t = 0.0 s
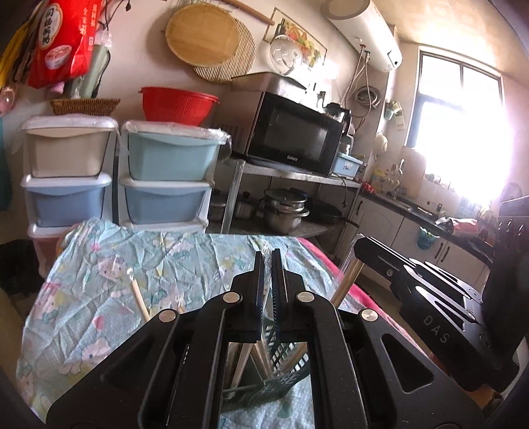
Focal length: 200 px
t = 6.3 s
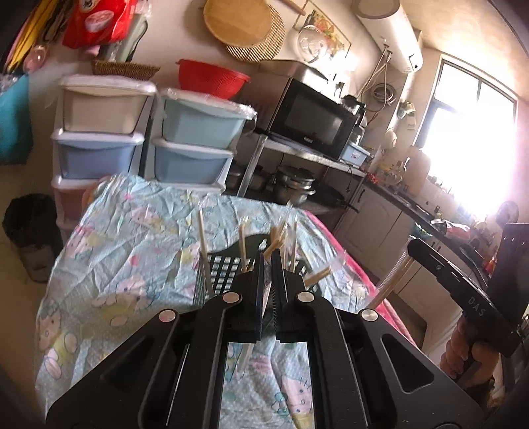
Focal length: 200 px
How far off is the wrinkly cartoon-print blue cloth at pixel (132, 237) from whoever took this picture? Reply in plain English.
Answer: 36.1 centimeters or so.
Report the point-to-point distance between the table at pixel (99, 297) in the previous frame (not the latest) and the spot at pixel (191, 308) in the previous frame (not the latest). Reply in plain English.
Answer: Just about 18.6 centimeters.
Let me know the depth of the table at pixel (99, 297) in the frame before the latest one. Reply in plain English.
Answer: Depth: 25.9 centimeters.
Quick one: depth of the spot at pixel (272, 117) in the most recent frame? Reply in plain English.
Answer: Estimated at 75.6 centimeters.
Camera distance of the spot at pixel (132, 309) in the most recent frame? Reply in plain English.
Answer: Around 23.7 centimeters.
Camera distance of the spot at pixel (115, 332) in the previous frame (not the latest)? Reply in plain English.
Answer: Depth: 21.6 centimeters.
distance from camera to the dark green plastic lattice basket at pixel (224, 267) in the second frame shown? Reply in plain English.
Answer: I'd say 28.5 centimeters.
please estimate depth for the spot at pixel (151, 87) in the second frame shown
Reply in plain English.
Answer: About 46.0 centimeters.
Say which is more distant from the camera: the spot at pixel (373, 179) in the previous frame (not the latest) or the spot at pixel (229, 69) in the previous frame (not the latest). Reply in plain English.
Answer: Probably the spot at pixel (373, 179) in the previous frame (not the latest).
